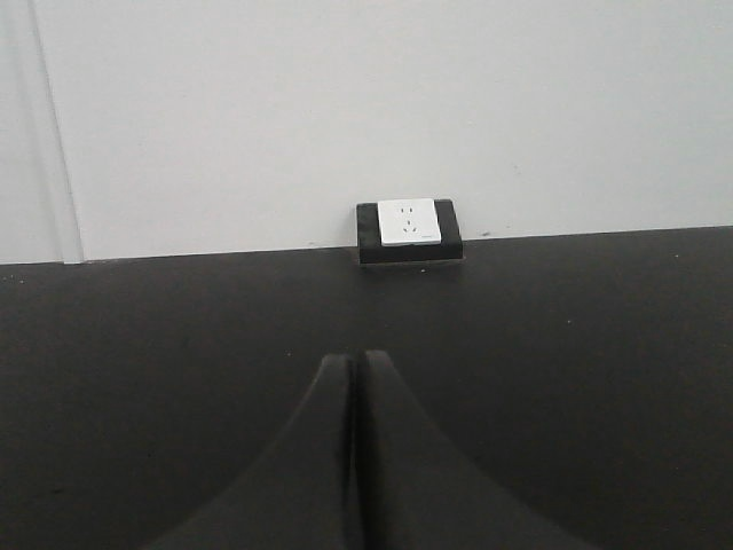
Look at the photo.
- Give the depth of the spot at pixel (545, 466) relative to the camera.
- 38.7 centimeters.
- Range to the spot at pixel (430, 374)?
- 50.8 centimeters.
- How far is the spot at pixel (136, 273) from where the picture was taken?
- 80.4 centimeters.
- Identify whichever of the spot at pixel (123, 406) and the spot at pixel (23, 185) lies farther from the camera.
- The spot at pixel (23, 185).
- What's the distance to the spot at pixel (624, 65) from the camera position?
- 81.6 centimeters.
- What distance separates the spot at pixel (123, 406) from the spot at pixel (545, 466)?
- 34.0 centimeters.
